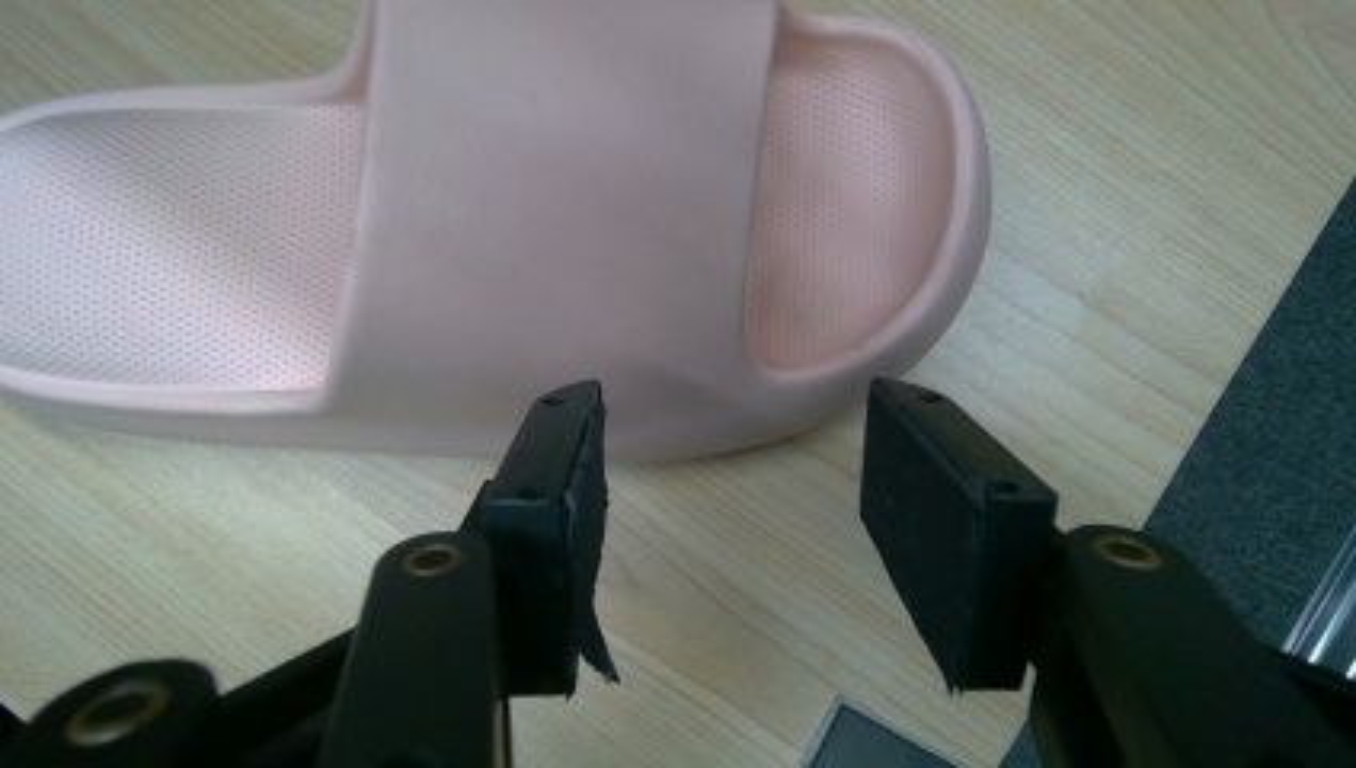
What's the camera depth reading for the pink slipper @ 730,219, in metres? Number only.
0.136

